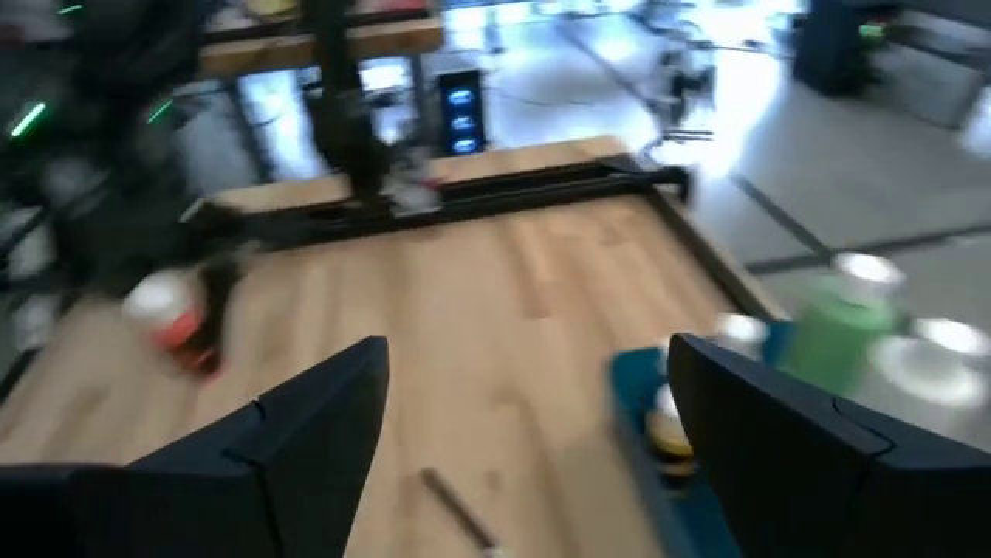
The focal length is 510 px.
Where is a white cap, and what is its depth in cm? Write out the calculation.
Position in the image: (869, 273)
Opposite edges: (868, 254), (868, 301)
Size in pixels = 301 - 254 = 47 px
Actual size ≈ 3.0 cm
Distance = focal length * actual size / size in pixels = 510 * 3.0 / 47 = 32.6 cm
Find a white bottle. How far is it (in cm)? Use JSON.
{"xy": [923, 386], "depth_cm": 27.1}
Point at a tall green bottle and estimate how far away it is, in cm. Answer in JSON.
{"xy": [847, 316], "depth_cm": 31.4}
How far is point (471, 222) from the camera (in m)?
0.672
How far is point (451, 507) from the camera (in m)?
0.377
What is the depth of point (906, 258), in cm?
180.0
